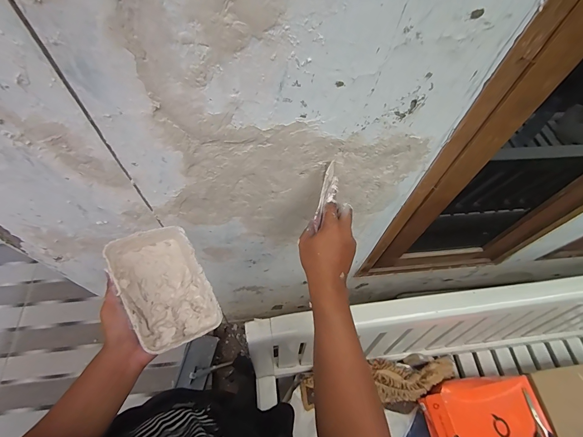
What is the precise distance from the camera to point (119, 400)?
403 mm

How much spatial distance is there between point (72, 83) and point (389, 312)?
619mm

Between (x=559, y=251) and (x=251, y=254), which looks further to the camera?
(x=559, y=251)

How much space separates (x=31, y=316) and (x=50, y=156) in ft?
4.67

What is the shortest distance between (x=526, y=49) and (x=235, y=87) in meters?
0.32

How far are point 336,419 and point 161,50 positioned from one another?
0.45 m

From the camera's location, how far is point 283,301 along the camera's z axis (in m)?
1.16

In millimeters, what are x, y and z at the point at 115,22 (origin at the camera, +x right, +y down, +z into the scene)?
(-152, -170, 264)

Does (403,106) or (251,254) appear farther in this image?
(251,254)

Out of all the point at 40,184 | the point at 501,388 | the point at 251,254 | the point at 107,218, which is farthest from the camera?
the point at 501,388

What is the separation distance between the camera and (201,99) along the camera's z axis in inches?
13.46

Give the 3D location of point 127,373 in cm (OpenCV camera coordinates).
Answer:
(-21.8, 20.5, 40.4)

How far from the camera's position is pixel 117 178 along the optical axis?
1.473ft

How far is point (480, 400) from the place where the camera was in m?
0.87

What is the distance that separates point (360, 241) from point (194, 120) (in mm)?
508

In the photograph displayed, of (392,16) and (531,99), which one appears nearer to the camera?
(392,16)

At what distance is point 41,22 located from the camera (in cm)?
26.1

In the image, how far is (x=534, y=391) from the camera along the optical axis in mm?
927

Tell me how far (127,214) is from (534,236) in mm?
1030

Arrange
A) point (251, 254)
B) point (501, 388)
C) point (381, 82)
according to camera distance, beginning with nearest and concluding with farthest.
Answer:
1. point (381, 82)
2. point (251, 254)
3. point (501, 388)

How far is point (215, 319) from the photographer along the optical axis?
1.494 feet

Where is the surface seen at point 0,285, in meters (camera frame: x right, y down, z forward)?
(-1.400, 0.322, 1.467)

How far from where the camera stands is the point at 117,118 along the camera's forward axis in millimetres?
354
